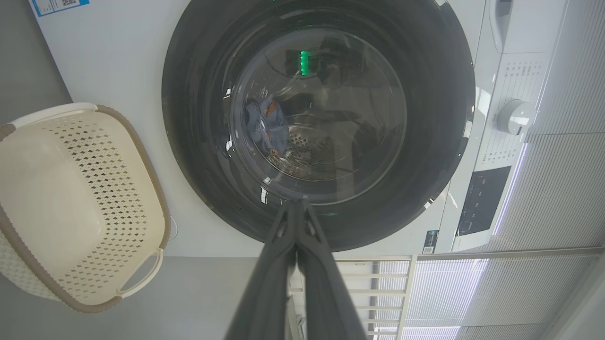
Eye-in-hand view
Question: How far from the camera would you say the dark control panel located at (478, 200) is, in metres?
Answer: 0.46 metres, roughly.

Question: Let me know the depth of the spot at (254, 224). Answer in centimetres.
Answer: Depth: 46 centimetres.

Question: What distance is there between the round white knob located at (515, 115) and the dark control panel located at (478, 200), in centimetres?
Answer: About 17 centimetres, straight-line.

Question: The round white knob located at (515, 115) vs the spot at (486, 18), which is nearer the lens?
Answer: The spot at (486, 18) is in front.

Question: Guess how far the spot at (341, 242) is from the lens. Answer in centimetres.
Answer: Roughly 46 centimetres from the viewpoint.

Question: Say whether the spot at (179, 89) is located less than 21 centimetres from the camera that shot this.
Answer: no

